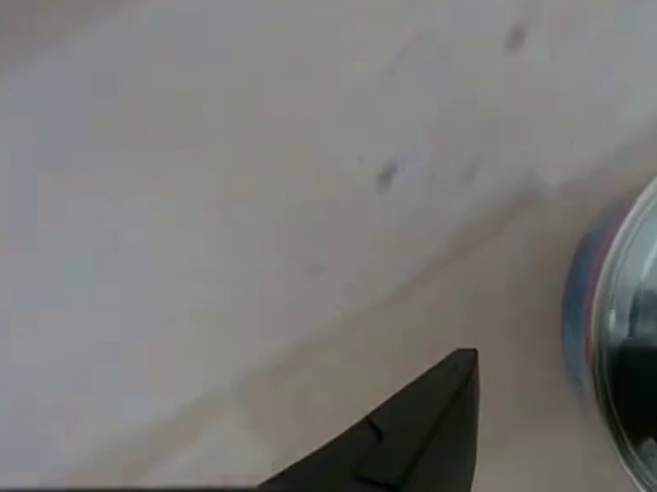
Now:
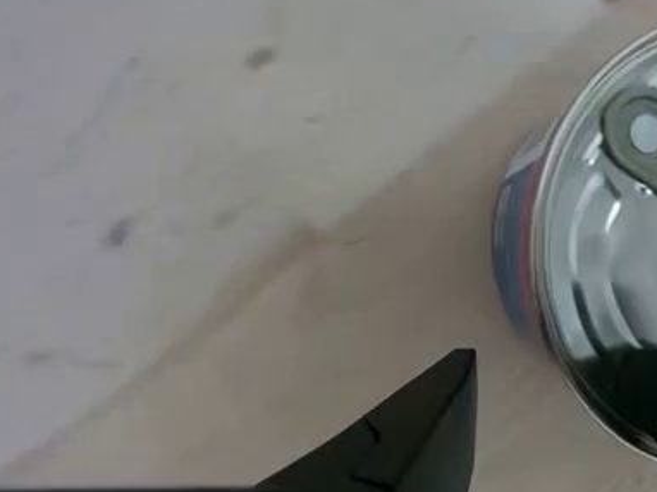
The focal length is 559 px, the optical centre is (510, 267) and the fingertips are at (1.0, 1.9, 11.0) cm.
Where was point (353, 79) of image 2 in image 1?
[589, 59]
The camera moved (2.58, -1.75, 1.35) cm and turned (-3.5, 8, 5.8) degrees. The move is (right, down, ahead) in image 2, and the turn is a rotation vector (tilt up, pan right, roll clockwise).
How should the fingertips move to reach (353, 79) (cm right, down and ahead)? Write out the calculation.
Match in image 1: (589, 59)
Lens distortion: small
Without the rotation = (589, 59) rotated by (3.5, -8, -5.8) degrees = (488, 18)
Parallax in x = 488 - 353 = 135 px
Pixels from centre = 488 - 510 = -22 px
Depth = (focal length * move right - pixels from centre * move ahead) / parallax = (559 * 2.58 - (-22) * 1.35) / 135 = (1442.22 - (-29.7)) / 135 = 1471.92 / 135 = 10.9 cm
Right of the camera = (x - centre x) * depth / focal length = (353 - 510) * 10.9 / 559 = -3.1 cm
Down from the camera = (y - centre y) * depth / focal length = (79 - 267) * 10.9 / 559 = -3.7 cm
From the fingertips = (right, down, depth) - fingertips = (-3.1, -3.7, 10.9) - (1.0, 1.9, 11.0) = (-4.1, -5.6, -0.1) cm
Between the fingers? no
